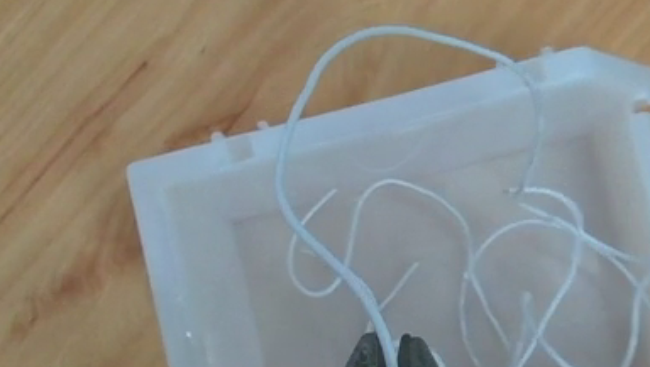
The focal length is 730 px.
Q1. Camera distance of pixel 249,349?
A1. 28.0 centimetres

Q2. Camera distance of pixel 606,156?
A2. 26.3 centimetres

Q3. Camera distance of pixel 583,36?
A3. 29.3 centimetres

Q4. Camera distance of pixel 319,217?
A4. 29.1 centimetres

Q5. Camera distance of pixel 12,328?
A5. 30.4 centimetres

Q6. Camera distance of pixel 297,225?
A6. 27.4 centimetres

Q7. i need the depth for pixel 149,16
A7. 31.8 centimetres

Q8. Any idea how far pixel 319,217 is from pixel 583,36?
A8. 12.9 centimetres

